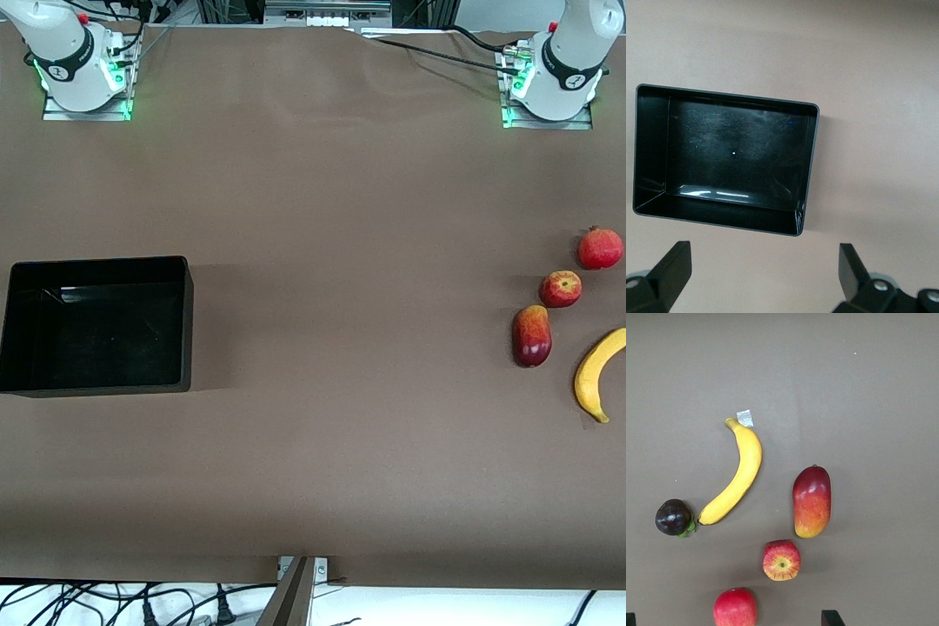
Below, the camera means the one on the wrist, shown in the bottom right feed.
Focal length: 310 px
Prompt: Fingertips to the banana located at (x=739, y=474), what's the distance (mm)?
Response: 373 millimeters

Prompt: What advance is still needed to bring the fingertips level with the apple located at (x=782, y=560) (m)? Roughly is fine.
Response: 0.34 meters

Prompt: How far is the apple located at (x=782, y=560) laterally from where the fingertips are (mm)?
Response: right: 62 millimeters

